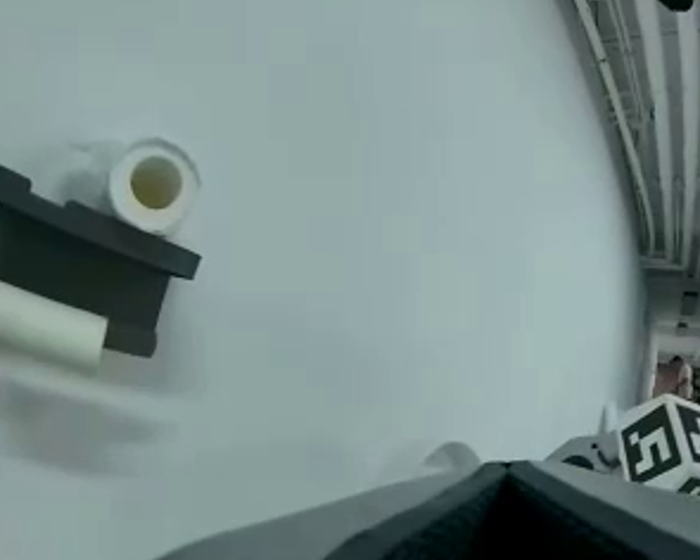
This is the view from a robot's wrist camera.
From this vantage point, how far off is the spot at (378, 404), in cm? Its depth is about 57.1 cm.
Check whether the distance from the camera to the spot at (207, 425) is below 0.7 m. yes
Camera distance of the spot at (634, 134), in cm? It's 160.4 cm away.
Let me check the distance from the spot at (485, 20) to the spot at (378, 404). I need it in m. My estimate is 0.897 m.
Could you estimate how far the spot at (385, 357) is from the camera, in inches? I'd estimate 22.9 in.
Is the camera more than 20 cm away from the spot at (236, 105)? yes
